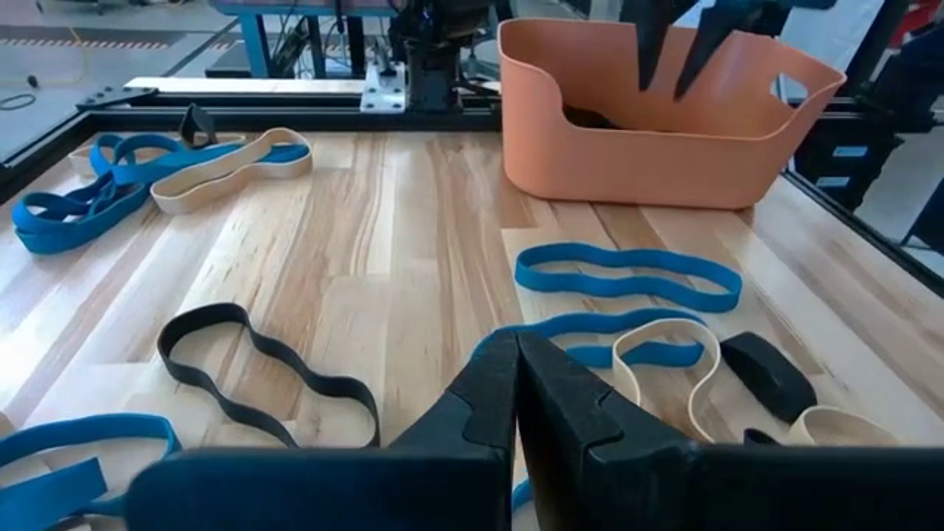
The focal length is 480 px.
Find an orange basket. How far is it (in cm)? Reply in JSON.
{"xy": [696, 152], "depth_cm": 39.4}
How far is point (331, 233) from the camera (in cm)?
38.0
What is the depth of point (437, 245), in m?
0.373
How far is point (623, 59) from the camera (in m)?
0.514
